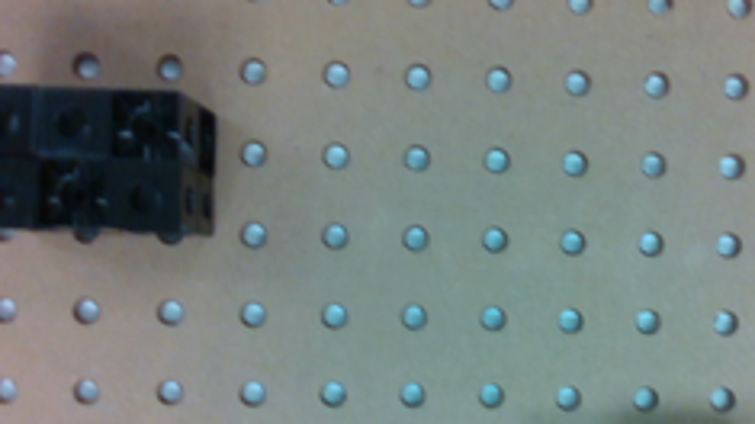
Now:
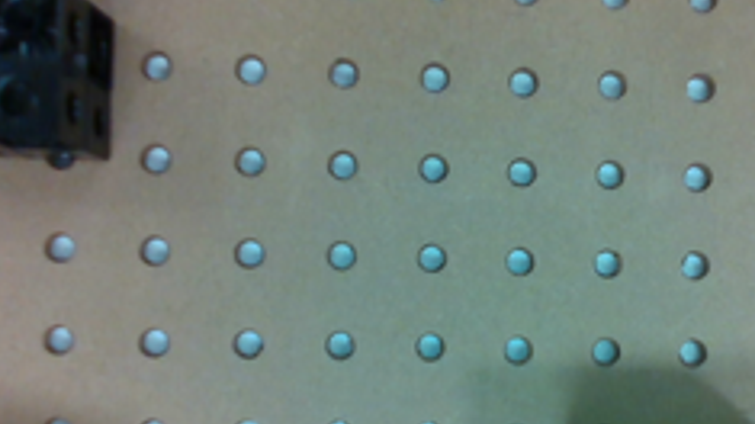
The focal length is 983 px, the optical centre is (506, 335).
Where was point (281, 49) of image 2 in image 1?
[362, 138]
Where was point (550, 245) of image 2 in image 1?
[597, 306]
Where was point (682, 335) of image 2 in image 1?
[713, 384]
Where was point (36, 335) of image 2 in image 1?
[150, 388]
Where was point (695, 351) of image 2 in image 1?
[725, 398]
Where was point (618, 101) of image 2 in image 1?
[658, 179]
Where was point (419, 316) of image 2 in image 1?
[481, 369]
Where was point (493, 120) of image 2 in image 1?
[547, 196]
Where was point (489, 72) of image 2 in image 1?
[545, 154]
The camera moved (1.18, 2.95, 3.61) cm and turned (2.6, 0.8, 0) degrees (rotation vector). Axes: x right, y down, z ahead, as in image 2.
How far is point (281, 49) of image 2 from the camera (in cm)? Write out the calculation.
Match in image 1: (362, 138)
Lens distortion: small
With the camera's turn undone = (362, 138) rotated by (-2.6, -0.8, 0) degrees = (349, 184)
Shift in y = 184 - 49 = 135 px
Pixels from centre = 184 - 335 = -151 px
Depth = (focal length * move down - pixels from centre * move ahead) / shift = (983 * 2.95 - (-151) * 3.61) / 135 = (2899.85 - (-545.11)) / 135 = 3444.96 / 135 = 25.5 cm
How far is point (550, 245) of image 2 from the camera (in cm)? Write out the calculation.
Match in image 1: (597, 306)
Lens distortion: small
With the camera's turn undone = (597, 306) rotated by (-2.6, -0.8, 0) degrees = (583, 351)
Shift in y = 351 - 245 = 106 px
Pixels from centre = 351 - 335 = 16 px
Depth = (focal length * move down - pixels from centre * move ahead) / shift = (983 * 2.95 - 16 * 3.61) / 106 = (2899.85 - 57.76) / 106 = 2842.09 / 106 = 26.8 cm
